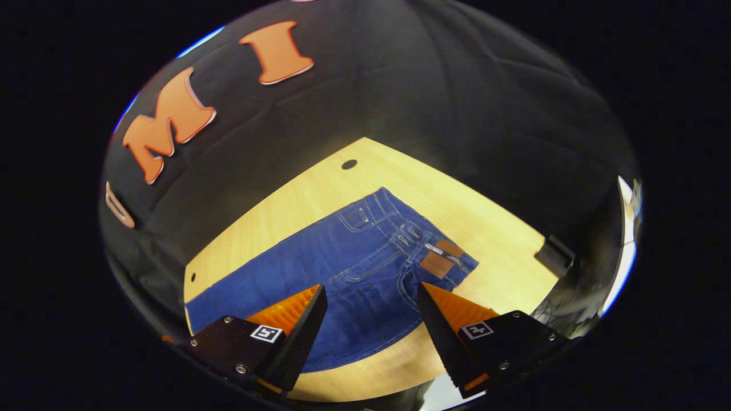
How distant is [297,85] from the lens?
0.353 m

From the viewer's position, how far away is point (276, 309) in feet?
0.299

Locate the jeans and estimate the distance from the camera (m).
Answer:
[342, 262], 0.307 m

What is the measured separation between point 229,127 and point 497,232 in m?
0.660

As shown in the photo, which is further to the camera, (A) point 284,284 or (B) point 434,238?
(A) point 284,284

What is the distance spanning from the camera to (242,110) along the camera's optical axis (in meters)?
0.316

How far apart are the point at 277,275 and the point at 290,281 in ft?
0.135

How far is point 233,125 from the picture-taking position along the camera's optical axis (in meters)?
0.330

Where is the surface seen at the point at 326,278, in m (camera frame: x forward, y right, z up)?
(0.292, -0.070, -0.136)

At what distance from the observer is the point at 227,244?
18.38 inches

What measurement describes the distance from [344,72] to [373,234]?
1.713ft

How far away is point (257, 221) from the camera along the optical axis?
0.491 meters

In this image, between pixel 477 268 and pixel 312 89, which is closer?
pixel 477 268

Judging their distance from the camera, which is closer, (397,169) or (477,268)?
(477,268)

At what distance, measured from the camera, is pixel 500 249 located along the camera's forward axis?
239 mm

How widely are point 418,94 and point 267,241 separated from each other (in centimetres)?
73.7

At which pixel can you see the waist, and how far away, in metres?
[434, 251], 0.245 metres

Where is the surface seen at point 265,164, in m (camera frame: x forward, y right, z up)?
(0.480, -0.308, 0.157)

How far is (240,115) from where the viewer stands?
0.322 metres
